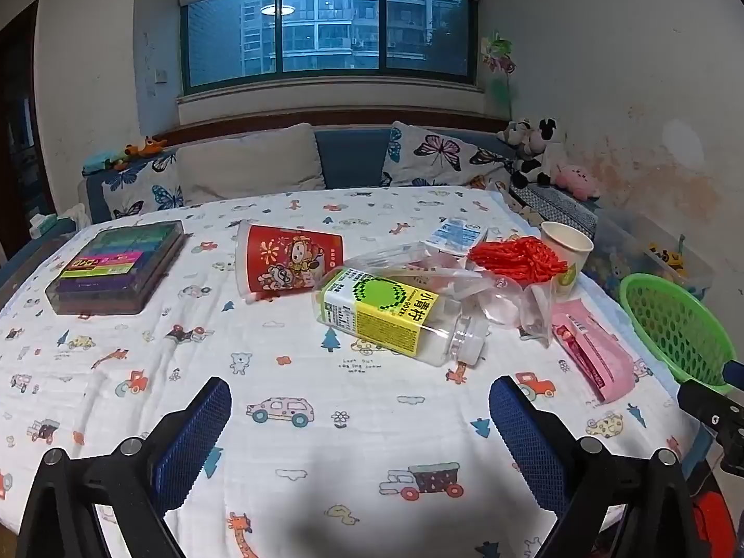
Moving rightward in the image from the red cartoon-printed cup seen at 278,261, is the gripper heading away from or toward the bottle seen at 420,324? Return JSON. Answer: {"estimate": "toward"}
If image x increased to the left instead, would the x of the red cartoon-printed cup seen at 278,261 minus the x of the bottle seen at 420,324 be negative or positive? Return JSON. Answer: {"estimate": "positive"}
